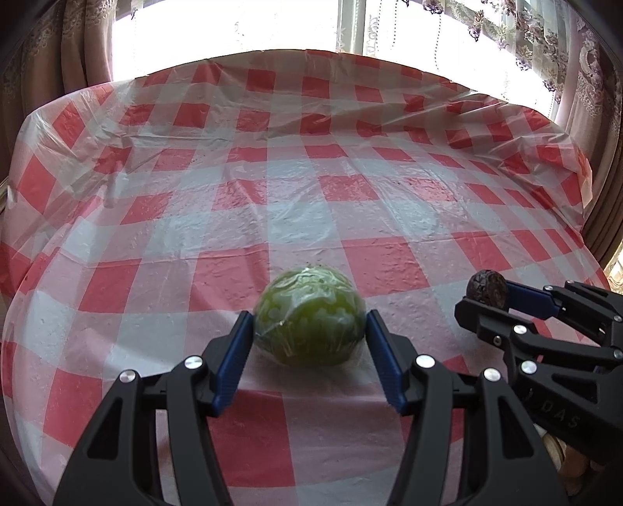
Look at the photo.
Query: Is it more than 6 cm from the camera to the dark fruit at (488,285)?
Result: Yes
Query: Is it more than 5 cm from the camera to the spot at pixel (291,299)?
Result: Yes
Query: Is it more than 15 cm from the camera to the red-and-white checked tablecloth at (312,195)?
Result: Yes
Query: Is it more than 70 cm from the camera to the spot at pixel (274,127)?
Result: No
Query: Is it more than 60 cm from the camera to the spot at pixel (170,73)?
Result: No
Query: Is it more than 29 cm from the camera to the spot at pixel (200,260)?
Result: No
